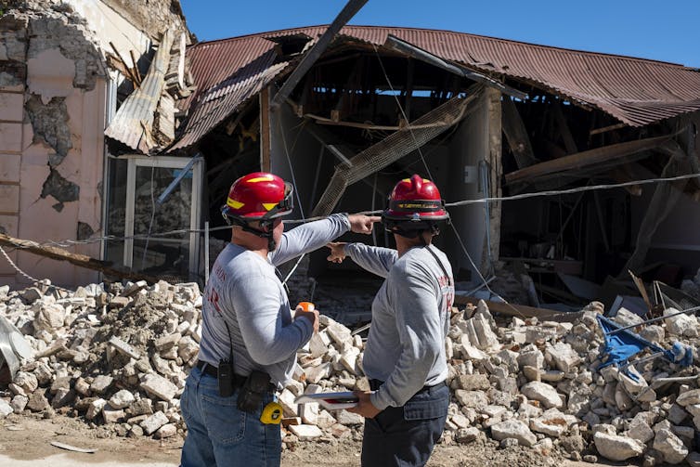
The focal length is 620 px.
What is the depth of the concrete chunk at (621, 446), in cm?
469.5
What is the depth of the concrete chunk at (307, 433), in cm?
502.3
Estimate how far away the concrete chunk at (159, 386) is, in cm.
533.6
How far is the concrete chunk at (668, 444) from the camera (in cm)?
463.3
